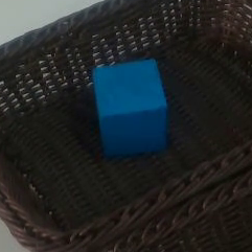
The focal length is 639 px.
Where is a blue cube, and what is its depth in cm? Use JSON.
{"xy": [132, 106], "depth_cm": 46.1}
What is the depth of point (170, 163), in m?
0.496
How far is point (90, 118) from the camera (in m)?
0.528
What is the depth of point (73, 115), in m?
0.531
